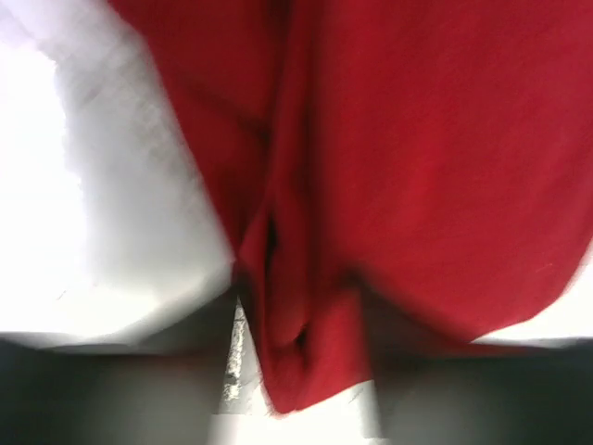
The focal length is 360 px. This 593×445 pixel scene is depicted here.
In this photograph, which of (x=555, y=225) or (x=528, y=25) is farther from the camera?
(x=555, y=225)

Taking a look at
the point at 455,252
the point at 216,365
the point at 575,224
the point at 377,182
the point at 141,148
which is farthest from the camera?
the point at 575,224

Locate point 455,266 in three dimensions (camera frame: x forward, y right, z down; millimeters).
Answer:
(195, 83, 23)

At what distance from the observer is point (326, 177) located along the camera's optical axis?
131 mm

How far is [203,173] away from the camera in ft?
0.411

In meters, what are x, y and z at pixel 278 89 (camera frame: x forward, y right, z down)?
(0.113, -0.007, -0.042)

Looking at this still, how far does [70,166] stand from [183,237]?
0.044 m

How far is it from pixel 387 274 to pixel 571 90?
11.4cm

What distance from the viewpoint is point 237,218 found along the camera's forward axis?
0.431ft

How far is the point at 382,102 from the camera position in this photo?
12.9 cm

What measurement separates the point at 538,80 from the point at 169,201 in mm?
156

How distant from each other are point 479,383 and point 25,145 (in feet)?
0.410

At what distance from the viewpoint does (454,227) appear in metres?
0.178

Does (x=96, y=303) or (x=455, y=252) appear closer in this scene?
(x=96, y=303)

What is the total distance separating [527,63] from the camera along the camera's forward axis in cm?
14.3

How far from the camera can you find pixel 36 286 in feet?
0.408

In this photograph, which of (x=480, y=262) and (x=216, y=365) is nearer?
(x=216, y=365)

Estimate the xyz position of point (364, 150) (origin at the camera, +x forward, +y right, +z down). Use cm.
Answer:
(13.4, 2.3, -2.7)

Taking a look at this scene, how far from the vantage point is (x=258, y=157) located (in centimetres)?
12.3

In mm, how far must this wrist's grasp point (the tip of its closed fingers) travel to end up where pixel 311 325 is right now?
27

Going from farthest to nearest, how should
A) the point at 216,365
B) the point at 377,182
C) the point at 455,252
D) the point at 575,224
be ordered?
1. the point at 575,224
2. the point at 455,252
3. the point at 377,182
4. the point at 216,365

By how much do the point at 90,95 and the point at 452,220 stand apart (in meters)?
0.156

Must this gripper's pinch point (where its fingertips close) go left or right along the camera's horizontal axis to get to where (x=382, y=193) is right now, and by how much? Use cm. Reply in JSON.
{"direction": "right", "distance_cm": 3.4}

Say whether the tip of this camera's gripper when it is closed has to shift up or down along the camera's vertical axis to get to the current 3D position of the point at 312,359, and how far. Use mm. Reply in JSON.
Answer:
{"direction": "down", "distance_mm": 43}

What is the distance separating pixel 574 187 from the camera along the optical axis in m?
0.192

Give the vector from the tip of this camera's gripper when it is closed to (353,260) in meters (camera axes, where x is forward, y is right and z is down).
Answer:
(0.008, 0.024, -0.003)
